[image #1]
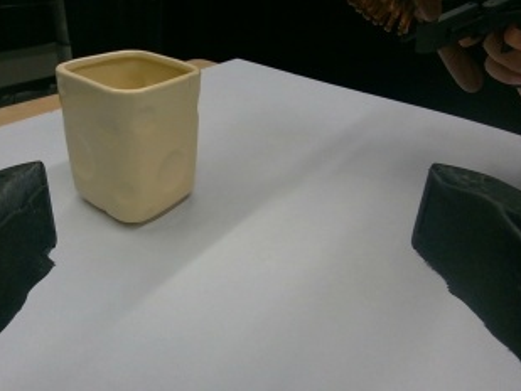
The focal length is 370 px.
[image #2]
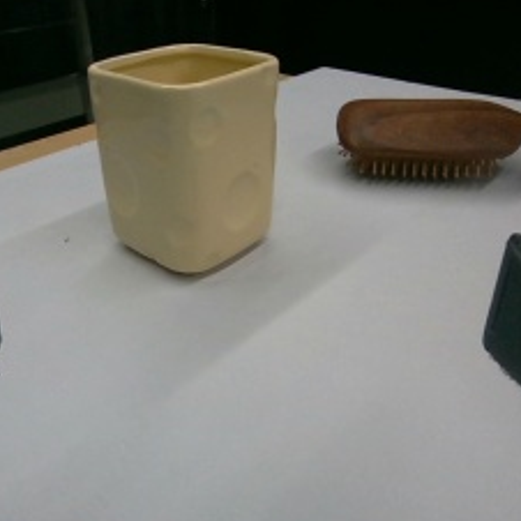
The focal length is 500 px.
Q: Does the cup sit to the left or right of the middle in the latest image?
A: left
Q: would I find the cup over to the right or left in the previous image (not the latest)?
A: left
